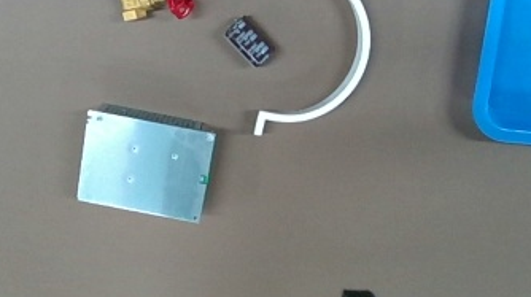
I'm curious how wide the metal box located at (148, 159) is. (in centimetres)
That'd be about 12.8 centimetres.
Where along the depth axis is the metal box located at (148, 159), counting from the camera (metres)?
About 0.621 metres.
